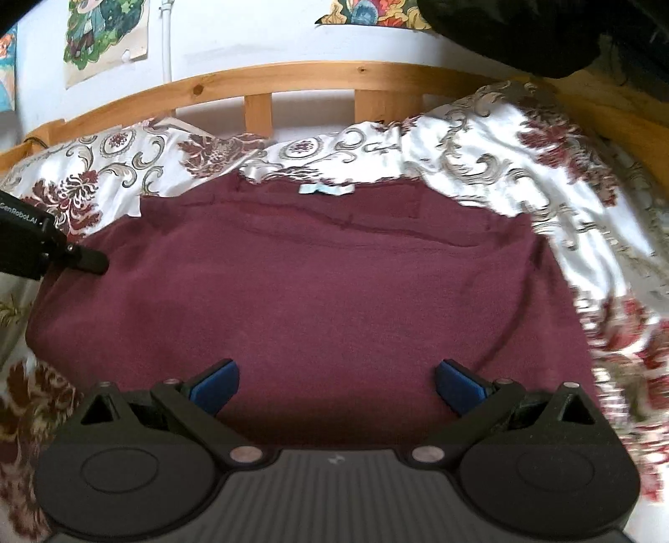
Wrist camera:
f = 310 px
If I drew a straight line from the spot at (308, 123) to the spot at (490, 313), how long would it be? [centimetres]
46.6
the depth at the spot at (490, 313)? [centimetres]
18.4
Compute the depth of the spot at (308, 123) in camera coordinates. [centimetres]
49.4
